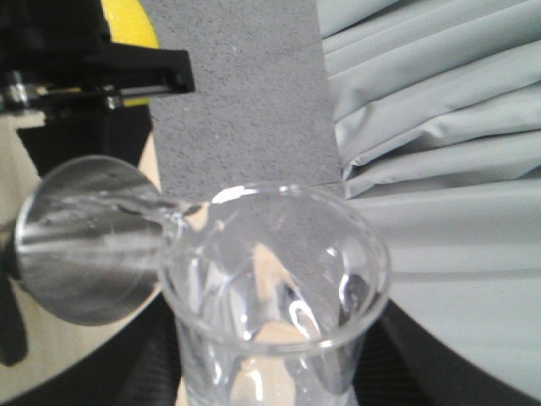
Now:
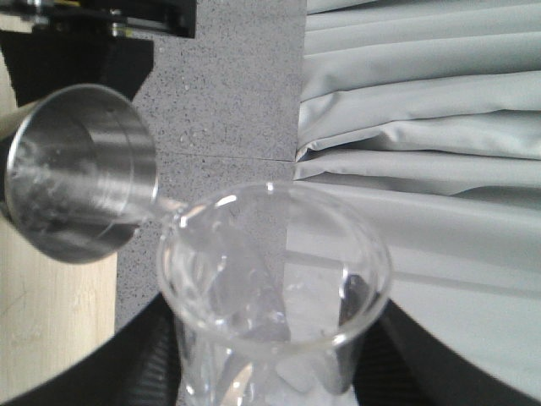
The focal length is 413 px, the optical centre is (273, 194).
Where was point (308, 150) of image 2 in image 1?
[353, 167]
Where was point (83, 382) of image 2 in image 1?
on the gripper
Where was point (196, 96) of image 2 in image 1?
[228, 142]
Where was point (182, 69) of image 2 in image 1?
[209, 122]
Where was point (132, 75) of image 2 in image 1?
[133, 139]
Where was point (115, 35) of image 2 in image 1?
[113, 107]
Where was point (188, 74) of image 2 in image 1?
[216, 124]
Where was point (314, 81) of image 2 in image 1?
[343, 99]
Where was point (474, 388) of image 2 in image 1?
on the gripper
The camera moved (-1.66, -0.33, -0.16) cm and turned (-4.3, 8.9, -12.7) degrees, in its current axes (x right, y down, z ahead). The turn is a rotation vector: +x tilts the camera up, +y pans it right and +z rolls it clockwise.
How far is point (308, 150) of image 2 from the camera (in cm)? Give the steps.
Match in image 1: (353, 167)
Lens distortion: small
With the camera's turn undone = (353, 167) rotated by (4.3, -8.9, 12.7) degrees = (296, 148)
Disparity in x = 296 - 308 = -12 px
Pixels from centre = 296 - 273 = 23 px
Depth = (focal length × move right - pixels from centre × move ahead) / disparity = (413 × (-1.66) - 23 × (-0.16)) / (-12) = (-685.58 - (-3.68)) / (-12) = -681.9 / (-12) = 56.8 cm
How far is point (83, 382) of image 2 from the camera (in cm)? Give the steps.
Match in image 1: it moves with the camera, so can't triangulate
Estimated depth ≈ 6.8 cm
